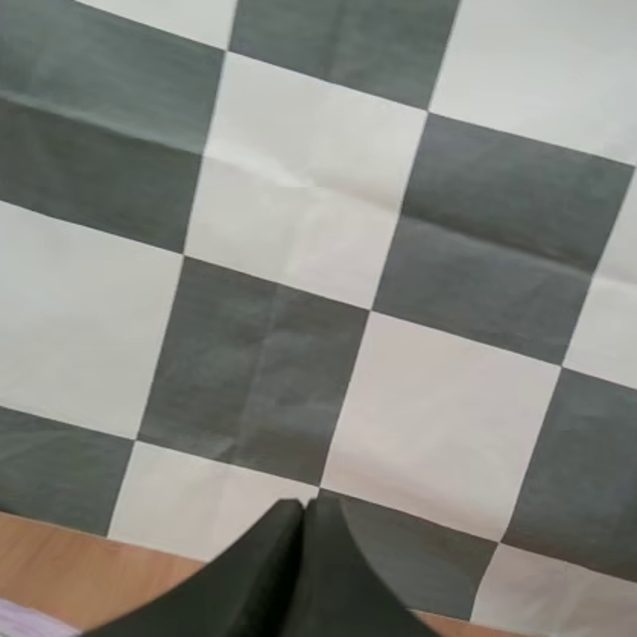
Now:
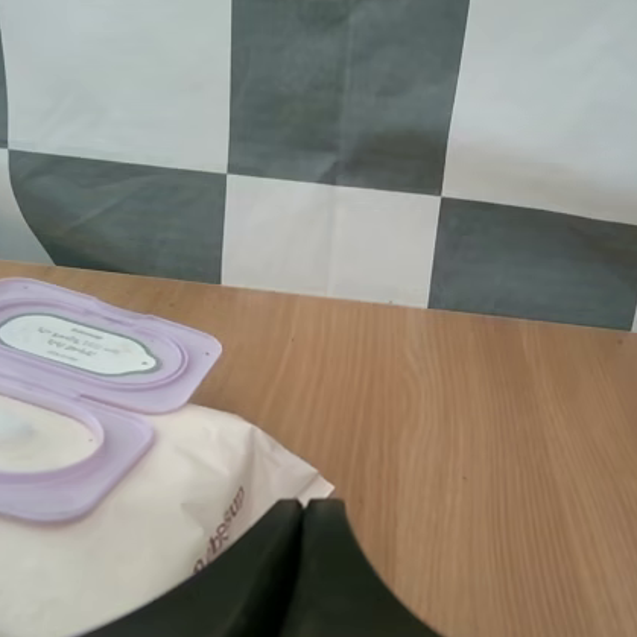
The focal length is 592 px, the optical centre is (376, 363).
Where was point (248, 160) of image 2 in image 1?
[157, 432]
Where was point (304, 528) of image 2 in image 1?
on the gripper
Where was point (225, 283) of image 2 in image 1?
[111, 537]
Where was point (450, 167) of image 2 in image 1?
[330, 467]
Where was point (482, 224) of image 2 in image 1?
[351, 515]
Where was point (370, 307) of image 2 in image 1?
hidden
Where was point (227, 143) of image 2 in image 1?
[141, 415]
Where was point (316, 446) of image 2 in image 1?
out of view
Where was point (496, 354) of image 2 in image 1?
out of view
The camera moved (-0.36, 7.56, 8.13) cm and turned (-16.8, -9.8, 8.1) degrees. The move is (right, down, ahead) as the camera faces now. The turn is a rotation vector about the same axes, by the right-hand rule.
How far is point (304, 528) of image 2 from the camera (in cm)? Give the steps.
In image 1: it moves with the camera, so can't triangulate
Depth ≈ 10.4 cm
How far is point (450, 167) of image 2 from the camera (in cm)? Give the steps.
In image 1: (330, 467)
Lens distortion: small
Without the rotation = (330, 467) rotated by (16.8, 9.8, -8.1) degrees = (435, 290)
Shift in y = 290 - 167 = 123 px
Pixels from centre = 290 - 363 = -73 px
Depth = (focal length · move down - pixels from centre · move ahead) / shift = (592 · 7.56 - (-73) · 8.13) / 123 = (4475.52 - (-593.49)) / 123 = 5069.01 / 123 = 41.2 cm
